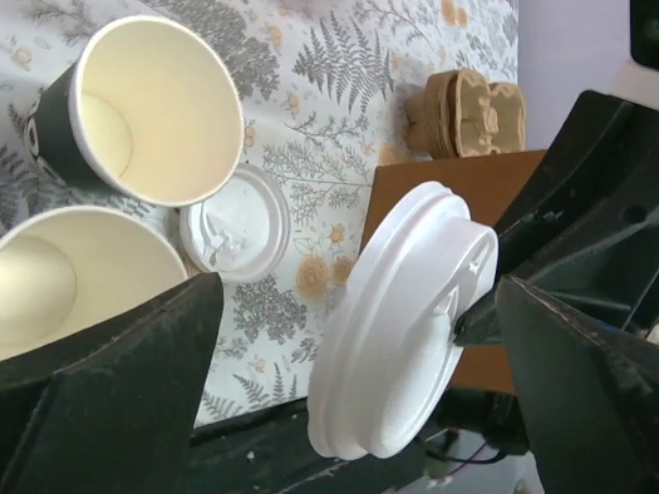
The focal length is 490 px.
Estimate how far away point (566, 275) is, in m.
0.187
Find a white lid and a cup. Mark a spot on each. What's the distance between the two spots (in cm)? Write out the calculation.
White lid: at (236, 232), depth ≈ 37.1 cm
Cup: at (141, 122), depth ≈ 30.8 cm
Difference in the image plane ≈ 8.3 cm
Depth difference = 37.1 - 30.8 = 6.3 cm
Distance = √(difference in the image plane² + depth difference²) = √(8.3² + 6.3²) = 10.4 cm
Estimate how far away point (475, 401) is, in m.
0.598
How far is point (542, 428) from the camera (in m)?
0.111
